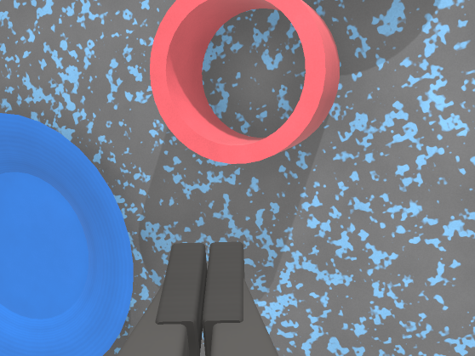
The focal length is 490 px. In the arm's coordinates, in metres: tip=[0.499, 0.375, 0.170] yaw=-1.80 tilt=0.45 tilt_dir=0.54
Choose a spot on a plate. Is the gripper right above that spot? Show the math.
Plate: at (28, 247)
Where the gripper would land: (334, 157)
Error right in the picture ≈ -0.232 m
Error up in the picture ≈ -0.072 m
Picture right, in the arm's axes = (cos(yaw), sin(yaw)) = (cos(-1.80), sin(-1.80)) = (-0.227, -0.974)
Picture up, in the arm's axes = (-sin(yaw), cos(yaw)) = (0.974, -0.227)
Move = error right × picture right + error up × picture up = -0.232 × (-0.227, -0.974) + (-0.072) × (0.974, -0.227) = (-0.017, 0.242) m
Target = tip + move = (0.499, 0.375) + (-0.017, 0.242) = (0.482, 0.617) m
Distance to move = √((-0.017)² + 0.242²) = 0.243 m
Lined up (within 0.02 m)? 0.243 ≥ 0.02, so no
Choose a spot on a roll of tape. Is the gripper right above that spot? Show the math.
Roll of tape: at (190, 48)
Where the gripper would land: (334, 157)
Error right in the picture ≈ -0.080 m
Error up in the picture ≈ 0.065 m
Picture right, in the arm's axes = (cos(yaw), sin(yaw)) = (cos(-1.80), sin(-1.80)) = (-0.227, -0.974)
Picture up, in the arm's axes = (-sin(yaw), cos(yaw)) = (0.974, -0.227)
Move = error right × picture right + error up × picture up = -0.080 × (-0.227, -0.974) + 0.065 × (0.974, -0.227) = (0.081, 0.063) m
Target = tip + move = (0.499, 0.375) + (0.081, 0.063) = (0.580, 0.438) m
Distance to move = √(0.081² + 0.063²) = 0.103 m
Lined up (within 0.02 m)? 0.103 ≥ 0.02, so no
